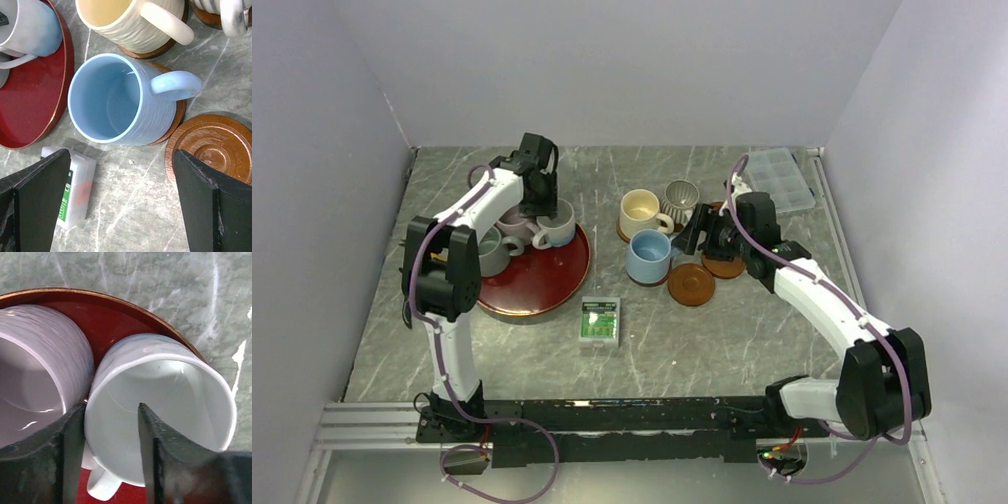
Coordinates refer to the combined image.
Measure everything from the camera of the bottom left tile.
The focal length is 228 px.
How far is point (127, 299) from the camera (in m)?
0.191
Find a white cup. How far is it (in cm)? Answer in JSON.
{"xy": [173, 388], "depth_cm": 20.2}
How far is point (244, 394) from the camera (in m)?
0.225
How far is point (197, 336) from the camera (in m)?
0.203
